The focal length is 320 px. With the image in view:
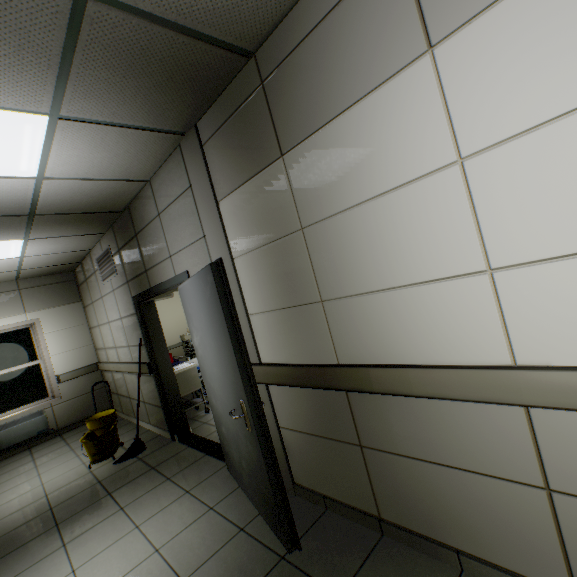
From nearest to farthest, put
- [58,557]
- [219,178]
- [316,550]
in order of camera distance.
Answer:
[316,550]
[219,178]
[58,557]

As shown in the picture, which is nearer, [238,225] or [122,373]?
[238,225]

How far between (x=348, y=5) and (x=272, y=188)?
3.46 feet

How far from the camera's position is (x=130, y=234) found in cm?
433

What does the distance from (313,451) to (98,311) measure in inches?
221

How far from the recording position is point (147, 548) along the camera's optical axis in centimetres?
264

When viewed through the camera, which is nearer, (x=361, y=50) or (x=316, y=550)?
(x=361, y=50)

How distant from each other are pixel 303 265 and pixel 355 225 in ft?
1.63

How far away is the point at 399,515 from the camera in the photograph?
204 cm

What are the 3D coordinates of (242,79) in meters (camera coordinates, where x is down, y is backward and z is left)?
(-1.47, -2.23, 0.32)

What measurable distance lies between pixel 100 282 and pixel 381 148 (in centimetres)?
580

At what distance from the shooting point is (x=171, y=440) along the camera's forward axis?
4.74 m

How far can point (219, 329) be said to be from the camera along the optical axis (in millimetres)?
2325

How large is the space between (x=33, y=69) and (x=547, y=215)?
2624 millimetres

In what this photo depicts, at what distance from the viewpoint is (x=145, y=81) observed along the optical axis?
2.06 metres

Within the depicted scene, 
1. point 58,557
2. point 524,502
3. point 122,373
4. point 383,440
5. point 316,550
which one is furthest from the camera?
point 122,373

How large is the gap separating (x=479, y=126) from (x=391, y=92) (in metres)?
0.46

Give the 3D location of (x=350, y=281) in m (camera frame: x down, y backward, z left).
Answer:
(-0.04, -1.94, -0.38)

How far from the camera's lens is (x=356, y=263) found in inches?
74.0

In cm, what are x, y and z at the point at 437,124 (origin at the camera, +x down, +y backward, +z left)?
(-74, -142, -67)

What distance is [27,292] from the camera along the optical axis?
663cm

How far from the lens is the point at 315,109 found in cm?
186

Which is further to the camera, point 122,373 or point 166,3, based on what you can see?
point 122,373
